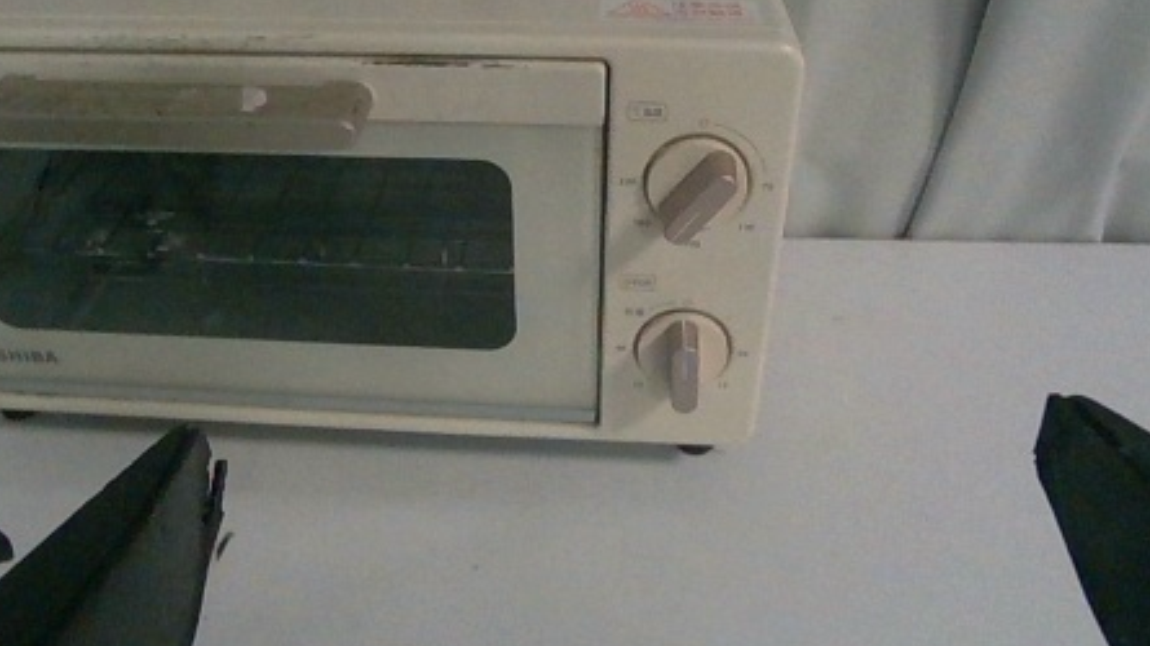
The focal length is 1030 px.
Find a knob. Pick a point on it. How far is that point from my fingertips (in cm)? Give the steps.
Where the fingertips would meet: at (581, 435), depth ≈ 10.0 cm
Knob: at (696, 184), depth ≈ 34.8 cm
Forward = object depth - fingertip depth = 34.8 - 10.0 = 24.8 cm
Right of the fingertips ≈ 5.8 cm
Down from the fingertips ≈ -2.9 cm
Distance = sqrt(forward^2 + right^2 + down^2) = sqrt(24.8^2 + 5.8^2 + (-2.9)^2) = 25.6 cm
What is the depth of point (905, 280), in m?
0.574
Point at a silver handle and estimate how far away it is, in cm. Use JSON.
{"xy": [19, 112], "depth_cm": 34.6}
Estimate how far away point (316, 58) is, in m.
0.349
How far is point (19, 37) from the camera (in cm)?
35.7
